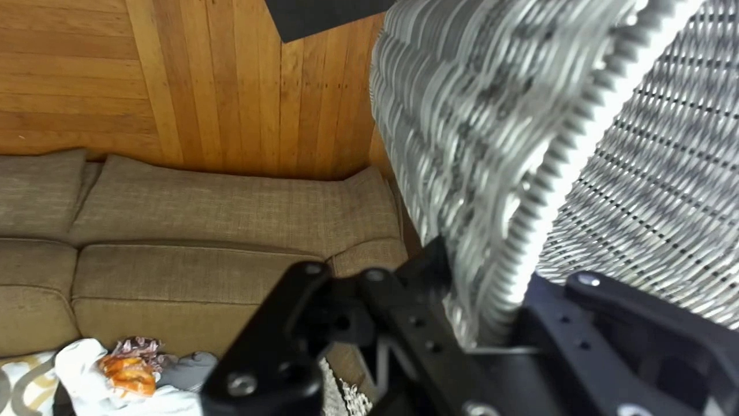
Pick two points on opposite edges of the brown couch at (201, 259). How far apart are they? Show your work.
Physical size ≈ 45.1 cm
Endpoints: (201, 173), (203, 350)
Size in the image = √((203 − 201)² + (350 − 173)²) = 177 px
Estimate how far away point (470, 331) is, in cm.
13.3
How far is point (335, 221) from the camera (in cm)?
110.3
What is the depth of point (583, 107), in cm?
10.0
